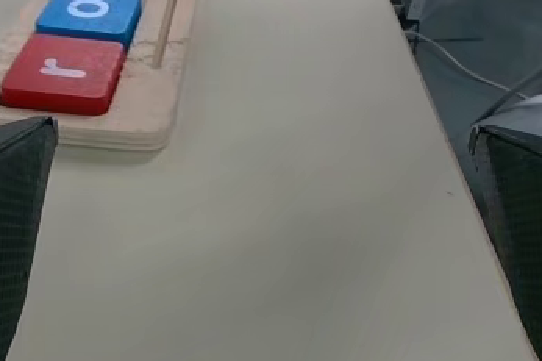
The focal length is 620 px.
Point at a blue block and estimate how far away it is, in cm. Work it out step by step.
Position in the image: (92, 13)
Endpoints: (47, 6), (138, 19)
Span in the image = sqrt((138 - 47)^2 + (19 - 6)^2) = 92 px
True span: about 3.1 cm
Distance from the camera = focal length * true span / span in the image = 620 * 3.1 / 92 = 20.9 cm
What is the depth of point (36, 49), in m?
0.185
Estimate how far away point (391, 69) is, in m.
0.209
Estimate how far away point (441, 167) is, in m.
0.168
